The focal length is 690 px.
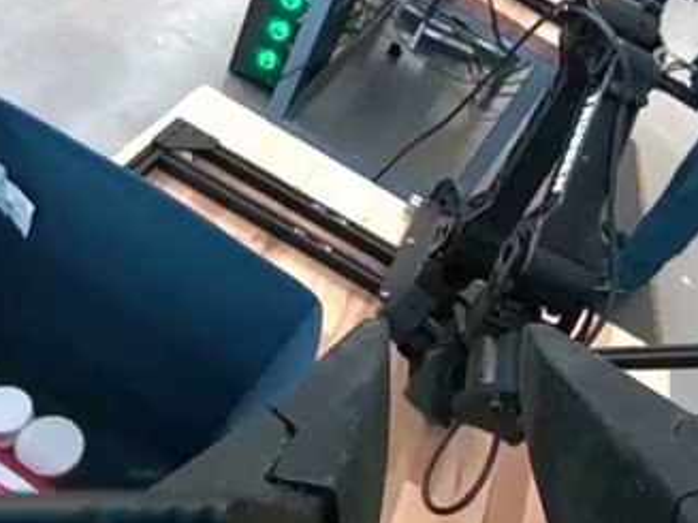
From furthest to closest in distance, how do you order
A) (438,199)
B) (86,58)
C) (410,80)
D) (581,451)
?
(410,80), (86,58), (438,199), (581,451)

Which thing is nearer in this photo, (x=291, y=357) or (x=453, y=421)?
(x=291, y=357)

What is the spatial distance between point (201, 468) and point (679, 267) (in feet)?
10.478

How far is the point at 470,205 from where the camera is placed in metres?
0.766

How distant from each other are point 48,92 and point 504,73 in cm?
179.0

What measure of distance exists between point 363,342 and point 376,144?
2.285 metres

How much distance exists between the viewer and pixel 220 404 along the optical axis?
54.3 cm

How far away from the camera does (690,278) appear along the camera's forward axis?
9.473 feet

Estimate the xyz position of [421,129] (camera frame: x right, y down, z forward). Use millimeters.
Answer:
(269, -486, 2517)

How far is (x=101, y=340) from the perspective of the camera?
1.789 ft

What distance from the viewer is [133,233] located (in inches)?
18.81

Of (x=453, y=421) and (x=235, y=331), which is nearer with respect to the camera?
(x=235, y=331)

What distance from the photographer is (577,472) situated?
0.079 meters

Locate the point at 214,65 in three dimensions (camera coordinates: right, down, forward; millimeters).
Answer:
(-487, -720, 2553)

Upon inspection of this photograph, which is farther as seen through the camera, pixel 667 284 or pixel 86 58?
pixel 667 284

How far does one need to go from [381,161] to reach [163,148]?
1.510 m

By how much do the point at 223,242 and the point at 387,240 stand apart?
46.9 centimetres

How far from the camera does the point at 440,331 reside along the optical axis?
0.723 m

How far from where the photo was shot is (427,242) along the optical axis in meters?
0.896

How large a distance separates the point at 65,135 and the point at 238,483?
1.445 feet

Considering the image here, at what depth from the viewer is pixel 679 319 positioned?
2.649 meters

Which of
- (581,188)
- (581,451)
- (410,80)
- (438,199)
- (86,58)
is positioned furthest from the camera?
(410,80)

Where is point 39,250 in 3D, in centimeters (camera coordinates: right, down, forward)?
(-21.9, -0.8, 50.9)
